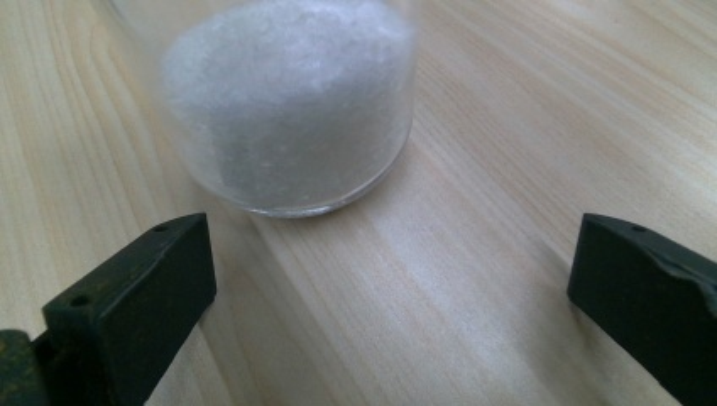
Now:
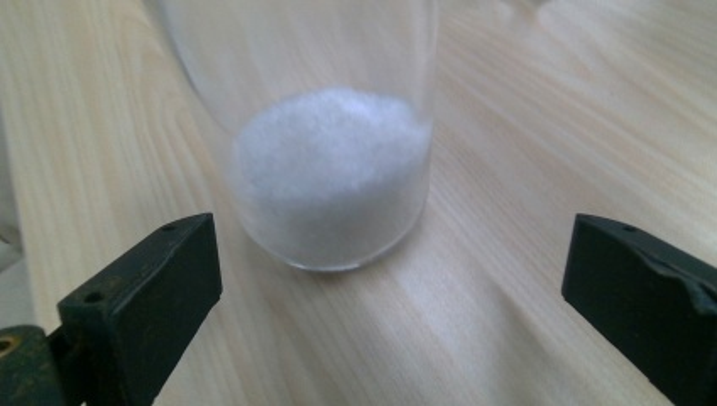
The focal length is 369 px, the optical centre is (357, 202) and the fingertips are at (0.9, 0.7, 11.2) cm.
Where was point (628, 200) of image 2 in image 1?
[638, 135]
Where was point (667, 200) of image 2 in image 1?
[680, 134]
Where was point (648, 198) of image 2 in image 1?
[660, 133]
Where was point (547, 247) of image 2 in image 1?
[548, 188]
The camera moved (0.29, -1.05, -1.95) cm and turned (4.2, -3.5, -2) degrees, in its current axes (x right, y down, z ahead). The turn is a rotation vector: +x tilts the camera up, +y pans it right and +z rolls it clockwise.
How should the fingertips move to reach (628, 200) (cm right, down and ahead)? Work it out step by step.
In image 1: (638, 135)
Lens distortion: small
Corrected for the turn = (638, 135) rotated by (-4.2, 3.5, 2) degrees = (674, 171)
Shift in x = 674 - 628 = 46 px
Pixels from centre = 674 - 357 = 317 px
Depth = (focal length * move right - pixels from centre * move ahead) / shift = (369 * 0.29 - 317 * (-1.95)) / 46 = (107.01 - (-618.15)) / 46 = 725.16 / 46 = 15.8 cm
Right of the camera = (x - centre x) * depth / focal length = (628 - 357) * 15.8 / 369 = 11.6 cm
Down from the camera = (y - centre y) * depth / focal length = (200 - 202) * 15.8 / 369 = -0.1 cm
Offset = (right, down, depth) - fingertips = (11.6, -0.1, 15.8) - (0.9, 0.7, 11.2) = (10.7, -0.8, 4.6) cm
Would closing now pinch that exact spot? no
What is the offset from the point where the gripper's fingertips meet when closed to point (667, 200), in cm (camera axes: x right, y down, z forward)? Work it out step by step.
In image 1: (680, 134)
Lens distortion: small
Corrected for the turn = (680, 134) rotated by (-4.2, 3.5, 2) degrees = (720, 171)
Shift in x = 720 - 667 = 53 px
Pixels from centre = 720 - 357 = 363 px
Depth = (focal length * move right - pixels from centre * move ahead) / shift = (369 * 0.29 - 363 * (-1.95)) / 53 = (107.01 - (-707.85)) / 53 = 814.86 / 53 = 15.4 cm
Right of the camera ≈ 13.1 cm
Down from the camera ≈ -0.1 cm
Offset = (right, down, depth) - fingertips = (13.1, -0.1, 15.4) - (0.9, 0.7, 11.2) = (12.2, -0.8, 4.2) cm
Would closing now pinch that exact spot? no
